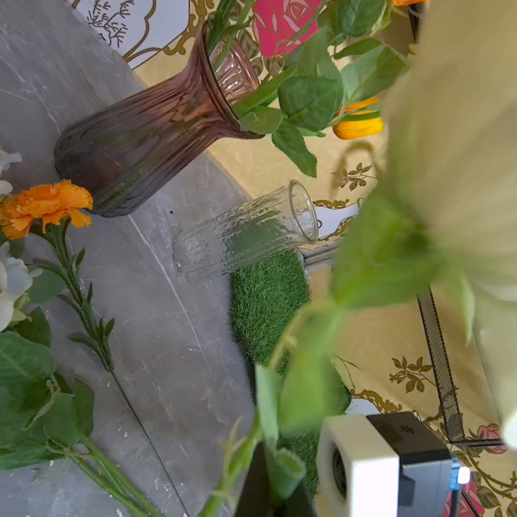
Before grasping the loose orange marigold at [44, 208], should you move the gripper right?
nope
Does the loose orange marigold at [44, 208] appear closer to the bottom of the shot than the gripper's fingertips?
Nope.
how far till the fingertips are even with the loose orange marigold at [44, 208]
219 mm or so.
